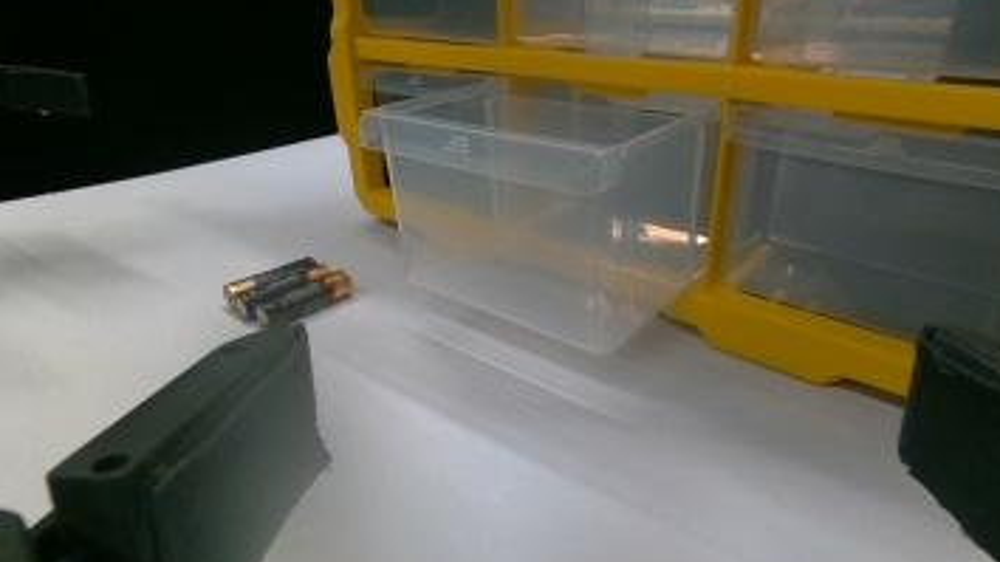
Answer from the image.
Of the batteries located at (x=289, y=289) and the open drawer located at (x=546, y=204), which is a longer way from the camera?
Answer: The batteries.
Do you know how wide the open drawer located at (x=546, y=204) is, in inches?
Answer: Around 5.2 inches.
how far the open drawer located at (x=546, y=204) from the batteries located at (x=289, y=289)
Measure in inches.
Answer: Around 6.4 inches.
